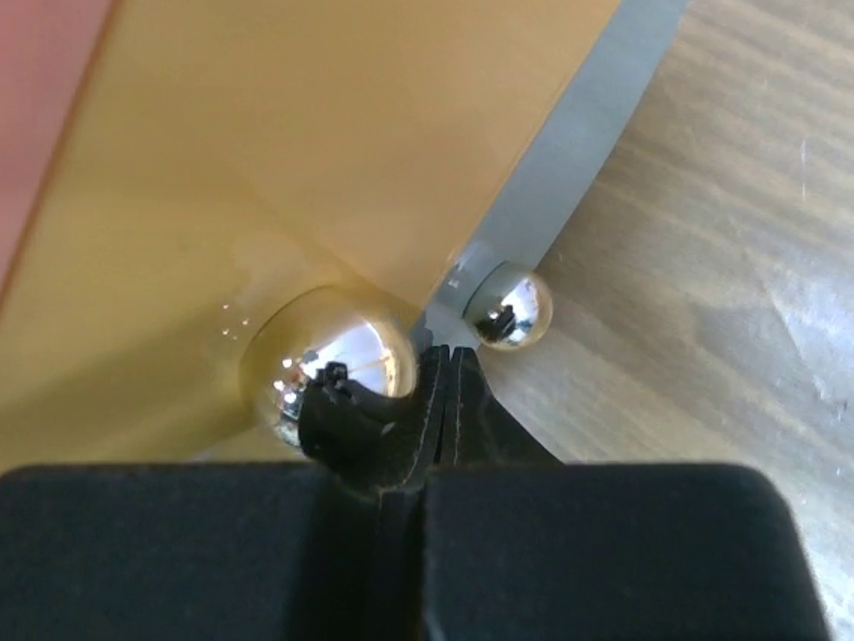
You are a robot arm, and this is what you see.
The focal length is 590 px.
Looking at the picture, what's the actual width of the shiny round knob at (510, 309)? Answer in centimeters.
2.3 cm.
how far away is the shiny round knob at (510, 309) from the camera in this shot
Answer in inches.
6.3 in.
